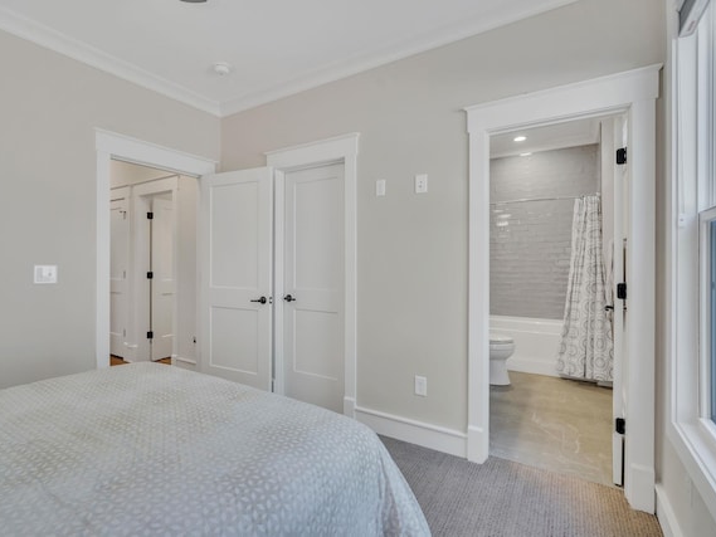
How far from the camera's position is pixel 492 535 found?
1582mm

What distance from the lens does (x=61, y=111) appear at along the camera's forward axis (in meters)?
2.36

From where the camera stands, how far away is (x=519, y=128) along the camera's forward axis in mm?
2096

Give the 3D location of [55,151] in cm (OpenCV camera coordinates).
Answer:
(-192, -74, 234)

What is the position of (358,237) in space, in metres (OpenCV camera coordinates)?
(0.00, -0.22, 2.60)

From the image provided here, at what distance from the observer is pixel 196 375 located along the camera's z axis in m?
1.64

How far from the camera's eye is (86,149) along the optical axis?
2.48 m

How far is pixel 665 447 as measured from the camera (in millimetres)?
1659

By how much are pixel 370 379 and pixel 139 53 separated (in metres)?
2.76

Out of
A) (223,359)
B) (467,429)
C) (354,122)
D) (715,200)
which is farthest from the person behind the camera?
(223,359)

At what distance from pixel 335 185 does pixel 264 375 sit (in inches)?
63.0

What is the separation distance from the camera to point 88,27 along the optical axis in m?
2.24

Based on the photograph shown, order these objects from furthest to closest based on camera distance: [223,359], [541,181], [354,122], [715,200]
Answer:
[541,181]
[223,359]
[354,122]
[715,200]

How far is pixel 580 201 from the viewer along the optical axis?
376cm

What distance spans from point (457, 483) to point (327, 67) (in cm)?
281

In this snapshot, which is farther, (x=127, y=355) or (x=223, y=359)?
(x=127, y=355)

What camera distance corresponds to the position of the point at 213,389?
1.46 meters

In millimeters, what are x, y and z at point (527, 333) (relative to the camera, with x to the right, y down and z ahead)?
(1854, 716, 4019)

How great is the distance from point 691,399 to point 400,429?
1535mm

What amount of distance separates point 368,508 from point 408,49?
8.27 feet

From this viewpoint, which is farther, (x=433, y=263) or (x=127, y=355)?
(x=127, y=355)

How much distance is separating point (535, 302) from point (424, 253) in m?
2.38

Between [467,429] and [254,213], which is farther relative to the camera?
[254,213]
